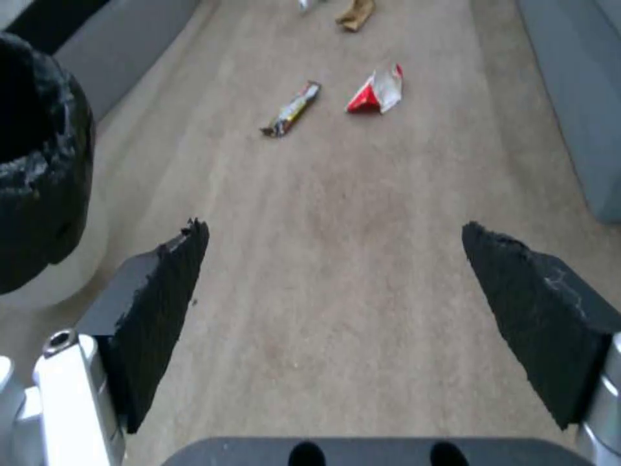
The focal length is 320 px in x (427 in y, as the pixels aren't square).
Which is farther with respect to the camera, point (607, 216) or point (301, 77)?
point (301, 77)

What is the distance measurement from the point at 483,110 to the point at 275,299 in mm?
542

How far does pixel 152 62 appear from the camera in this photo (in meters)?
1.164

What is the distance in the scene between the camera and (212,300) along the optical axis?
0.578 metres

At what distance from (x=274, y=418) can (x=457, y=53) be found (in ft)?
2.580

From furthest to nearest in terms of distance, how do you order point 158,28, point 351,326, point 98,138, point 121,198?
1. point 158,28
2. point 98,138
3. point 121,198
4. point 351,326

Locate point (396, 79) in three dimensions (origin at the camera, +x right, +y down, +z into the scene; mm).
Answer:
(208, -281, 758)

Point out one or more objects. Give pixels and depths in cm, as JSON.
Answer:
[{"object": "snack wrapper", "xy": [291, 109], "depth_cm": 80.0}]

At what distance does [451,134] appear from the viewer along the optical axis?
665 mm

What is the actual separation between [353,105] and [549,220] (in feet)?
1.430

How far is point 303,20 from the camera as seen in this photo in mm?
1095

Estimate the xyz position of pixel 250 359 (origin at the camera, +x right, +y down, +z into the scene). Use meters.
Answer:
(-0.098, 0.151, 0.505)

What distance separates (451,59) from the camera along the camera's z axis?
0.801 meters

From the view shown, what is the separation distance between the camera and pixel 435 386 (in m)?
0.430

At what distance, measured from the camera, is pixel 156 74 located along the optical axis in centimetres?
112.1

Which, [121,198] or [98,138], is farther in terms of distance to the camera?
[98,138]

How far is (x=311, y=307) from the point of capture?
53.0 cm

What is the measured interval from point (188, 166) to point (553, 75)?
83.5cm
